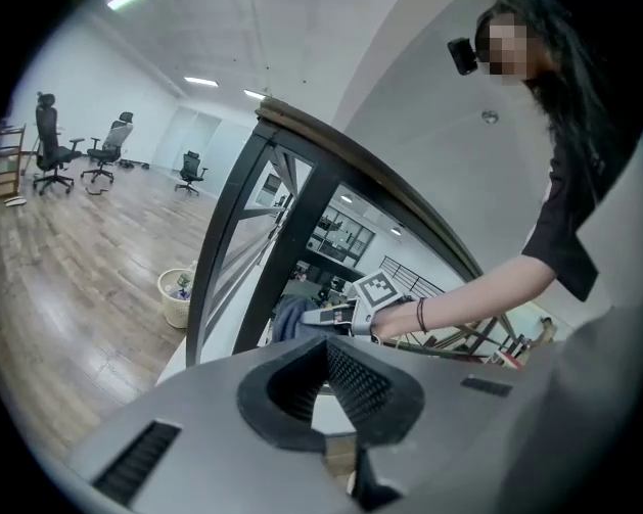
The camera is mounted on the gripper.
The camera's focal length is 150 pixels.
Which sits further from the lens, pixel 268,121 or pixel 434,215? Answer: pixel 434,215
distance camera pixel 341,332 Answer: approx. 29.1 centimetres
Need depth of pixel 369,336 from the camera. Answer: approx. 24.7 centimetres
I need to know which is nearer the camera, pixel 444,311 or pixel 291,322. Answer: pixel 444,311
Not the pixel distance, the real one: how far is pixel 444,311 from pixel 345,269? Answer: approx. 23.6 centimetres
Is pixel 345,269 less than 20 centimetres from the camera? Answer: no
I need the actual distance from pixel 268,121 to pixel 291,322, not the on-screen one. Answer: approx. 40.5 centimetres
